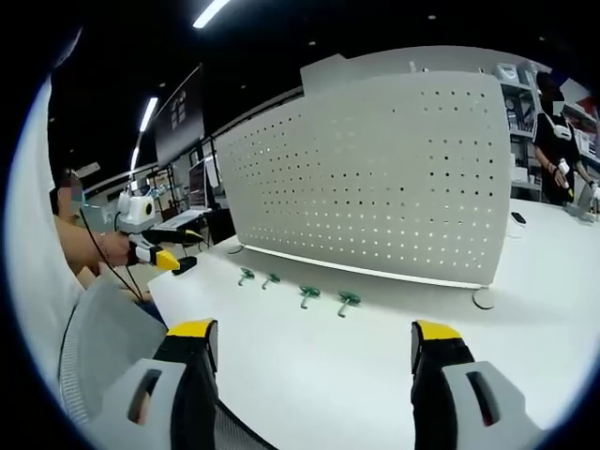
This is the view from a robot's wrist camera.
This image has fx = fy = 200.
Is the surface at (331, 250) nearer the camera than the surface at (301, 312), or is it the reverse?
the surface at (301, 312)
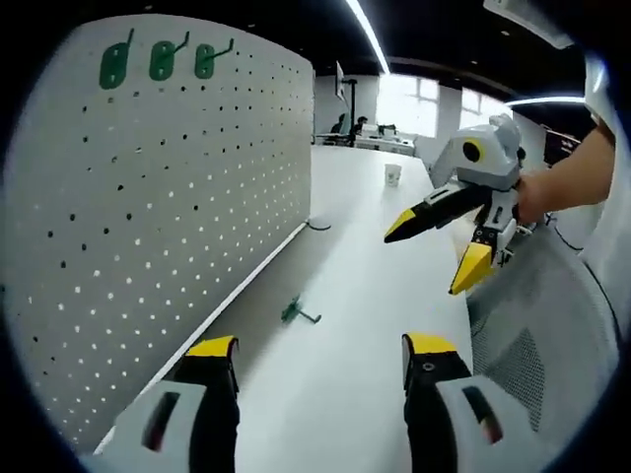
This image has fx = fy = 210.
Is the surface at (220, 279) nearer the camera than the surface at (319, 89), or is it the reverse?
the surface at (220, 279)
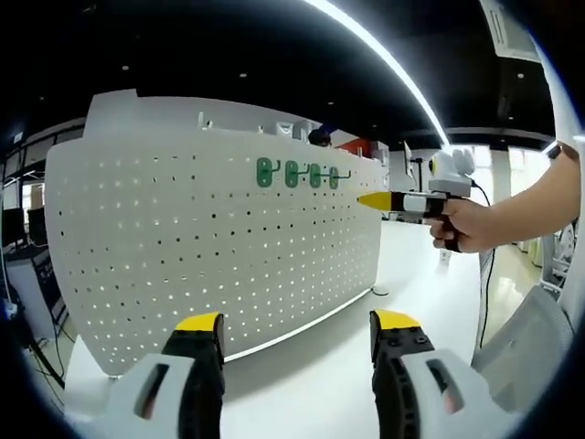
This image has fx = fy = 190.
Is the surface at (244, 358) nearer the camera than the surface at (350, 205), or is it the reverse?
the surface at (244, 358)
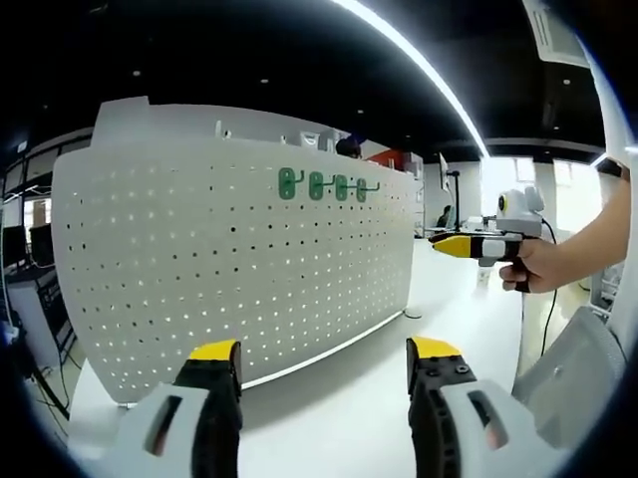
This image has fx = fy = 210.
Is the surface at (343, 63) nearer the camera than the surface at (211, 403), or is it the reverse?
the surface at (211, 403)
